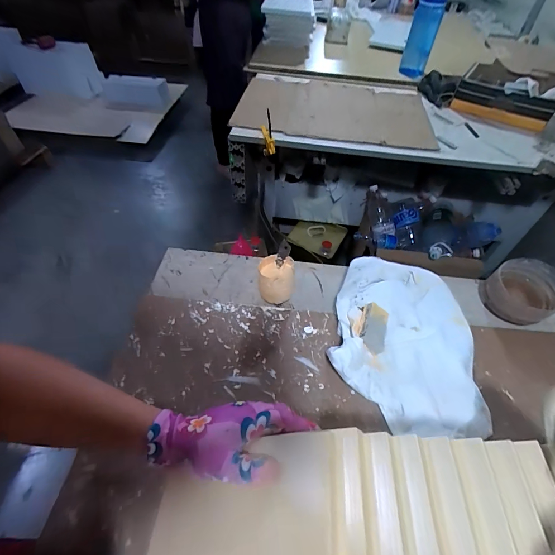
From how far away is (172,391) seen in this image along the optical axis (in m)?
0.426

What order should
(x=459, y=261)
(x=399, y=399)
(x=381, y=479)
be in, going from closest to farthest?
(x=381, y=479), (x=399, y=399), (x=459, y=261)

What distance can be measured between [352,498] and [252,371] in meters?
0.223

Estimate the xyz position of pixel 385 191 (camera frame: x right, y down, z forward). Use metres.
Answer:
(0.474, -0.376, 1.390)

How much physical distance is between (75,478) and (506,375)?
58.6 cm

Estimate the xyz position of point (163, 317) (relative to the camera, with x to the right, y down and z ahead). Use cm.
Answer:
(-18.0, 6.4, 50.0)

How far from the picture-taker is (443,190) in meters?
1.397

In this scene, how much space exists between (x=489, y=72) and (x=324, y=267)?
1195 mm

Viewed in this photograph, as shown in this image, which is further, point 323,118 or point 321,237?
point 321,237

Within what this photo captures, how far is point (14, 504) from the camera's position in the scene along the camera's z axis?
108.9 cm

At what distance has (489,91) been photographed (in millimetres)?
1084

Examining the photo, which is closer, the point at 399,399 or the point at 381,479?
the point at 381,479

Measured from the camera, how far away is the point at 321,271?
59.2 centimetres

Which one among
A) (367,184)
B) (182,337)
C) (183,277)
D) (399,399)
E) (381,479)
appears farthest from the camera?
(367,184)

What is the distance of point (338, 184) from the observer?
1.421m

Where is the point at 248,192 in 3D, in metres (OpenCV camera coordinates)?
(-0.137, -0.403, 1.508)

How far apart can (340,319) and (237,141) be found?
0.759m

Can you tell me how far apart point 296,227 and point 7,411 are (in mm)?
1446

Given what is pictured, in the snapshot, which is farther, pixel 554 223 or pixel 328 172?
pixel 554 223

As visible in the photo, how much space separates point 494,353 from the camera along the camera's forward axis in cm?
49.3

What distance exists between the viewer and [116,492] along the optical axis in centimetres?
34.9

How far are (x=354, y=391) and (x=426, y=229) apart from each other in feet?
3.827

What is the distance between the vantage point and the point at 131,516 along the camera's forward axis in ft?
1.117
